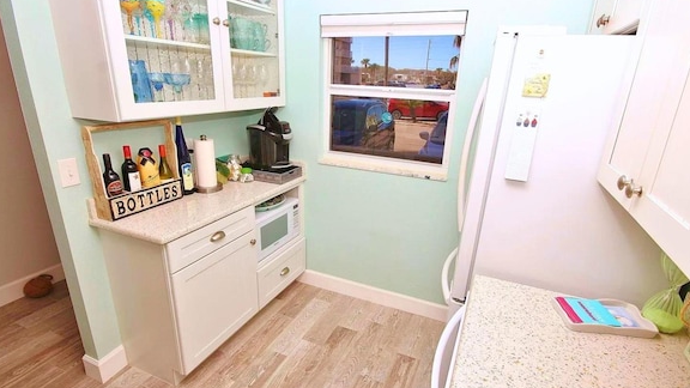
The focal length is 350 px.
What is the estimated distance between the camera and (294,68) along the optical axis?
7.63ft

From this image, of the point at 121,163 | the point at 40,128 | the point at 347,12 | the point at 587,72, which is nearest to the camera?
the point at 587,72

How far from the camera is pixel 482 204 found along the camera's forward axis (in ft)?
4.42

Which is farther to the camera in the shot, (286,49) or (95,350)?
(286,49)

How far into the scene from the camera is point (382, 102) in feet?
7.36

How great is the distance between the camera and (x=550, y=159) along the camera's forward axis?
3.92ft

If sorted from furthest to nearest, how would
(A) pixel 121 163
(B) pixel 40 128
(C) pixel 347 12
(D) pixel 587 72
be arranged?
1. (C) pixel 347 12
2. (A) pixel 121 163
3. (B) pixel 40 128
4. (D) pixel 587 72

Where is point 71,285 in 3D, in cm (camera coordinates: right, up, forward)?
(-130, -44, 170)

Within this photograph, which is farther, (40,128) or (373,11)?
(373,11)

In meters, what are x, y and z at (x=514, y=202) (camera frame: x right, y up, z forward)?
(0.62, -0.03, 1.28)

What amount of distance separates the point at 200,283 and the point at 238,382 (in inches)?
23.1

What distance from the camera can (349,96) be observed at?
2311mm

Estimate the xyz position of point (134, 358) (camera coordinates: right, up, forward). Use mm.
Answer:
(-1120, -880, 1887)

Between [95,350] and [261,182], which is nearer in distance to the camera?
[95,350]

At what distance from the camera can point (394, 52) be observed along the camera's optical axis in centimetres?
213

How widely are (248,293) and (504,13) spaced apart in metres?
2.05

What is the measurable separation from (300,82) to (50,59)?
4.18 ft

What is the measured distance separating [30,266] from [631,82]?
3.50 meters

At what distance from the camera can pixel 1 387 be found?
1.76 metres

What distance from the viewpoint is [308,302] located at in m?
2.52

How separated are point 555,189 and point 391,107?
4.03ft

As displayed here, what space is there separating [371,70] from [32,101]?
1.67 metres

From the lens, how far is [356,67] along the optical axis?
225 centimetres
